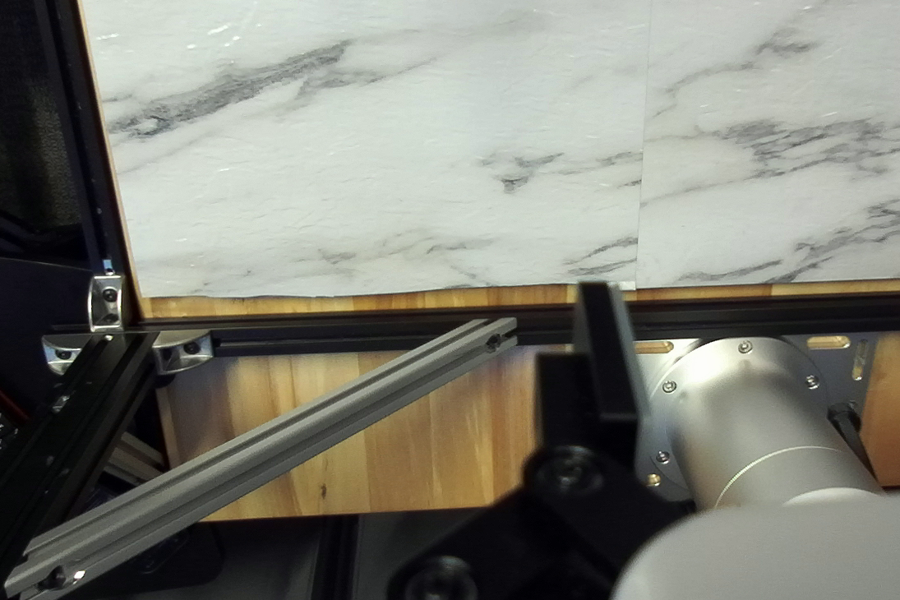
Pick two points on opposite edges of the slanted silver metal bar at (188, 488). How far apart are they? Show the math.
Actual span ≈ 28.6 cm
Edge pixels: (5, 590), (492, 320)
Span in pixels = √((492 - 5)² + (590 - 320)²) = 557 px
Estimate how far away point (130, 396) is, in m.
0.483
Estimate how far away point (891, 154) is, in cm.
52.6
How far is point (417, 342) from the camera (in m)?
0.545
